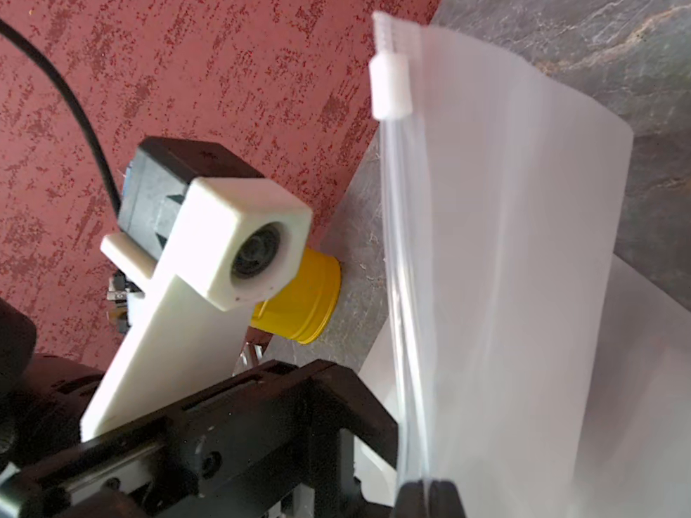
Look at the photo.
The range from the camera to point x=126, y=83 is 53.1 cm.
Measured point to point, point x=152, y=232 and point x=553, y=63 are 29.5 cm apart.
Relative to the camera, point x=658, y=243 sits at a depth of 20.8 cm.
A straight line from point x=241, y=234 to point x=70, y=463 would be 7.1 cm long.
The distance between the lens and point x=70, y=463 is 14.0 cm.
